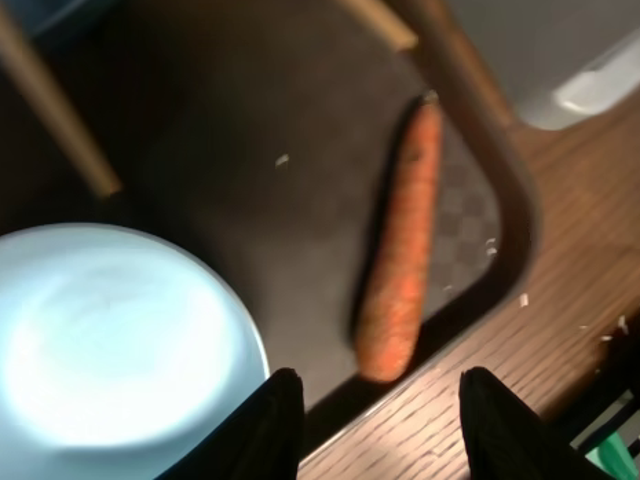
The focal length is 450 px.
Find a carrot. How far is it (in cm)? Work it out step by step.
Pixel: (388, 329)
Endpoints: (377, 379), (437, 102)
Size in pixels = √((437 - 377)² + (379 - 102)²) = 283 px
Actual size ≈ 12.8 cm
Depth = focal length · actual size / size in pixels = 450 · 12.8 / 283 = 20.4 cm
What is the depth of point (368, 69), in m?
0.210
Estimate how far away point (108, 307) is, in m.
0.182
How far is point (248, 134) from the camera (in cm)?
20.0
